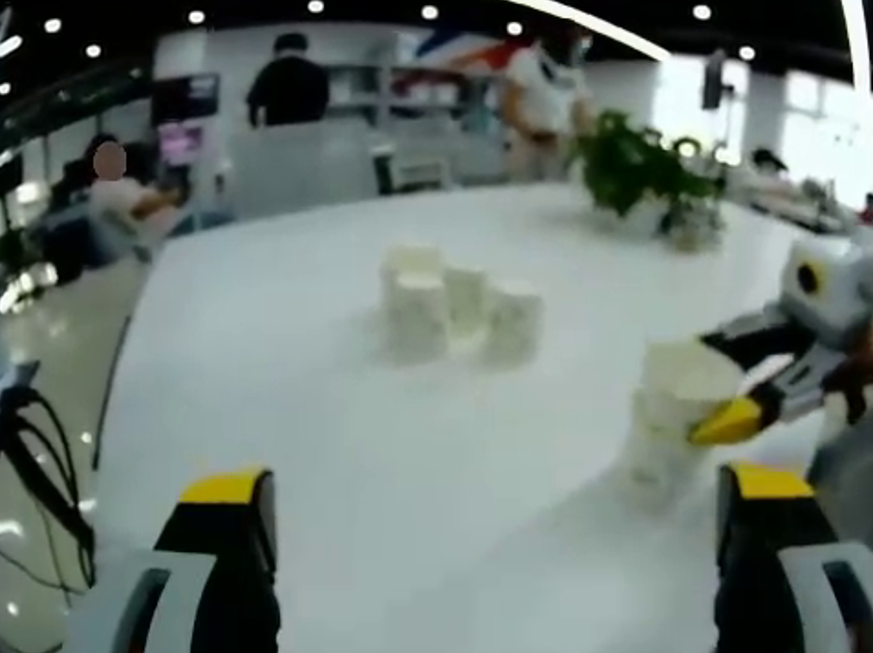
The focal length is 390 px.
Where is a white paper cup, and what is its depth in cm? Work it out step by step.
Position in the image: (513, 300)
Opposite edges: (490, 322), (541, 324)
Apparent size = √((541 − 490)² + (324 − 322)²) = 51 px
Actual size ≈ 5.3 cm
Depth = focal length × actual size / apparent size = 390 × 5.3 / 51 = 40.5 cm
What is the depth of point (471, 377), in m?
0.397
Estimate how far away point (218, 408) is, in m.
0.315
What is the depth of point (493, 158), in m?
3.031
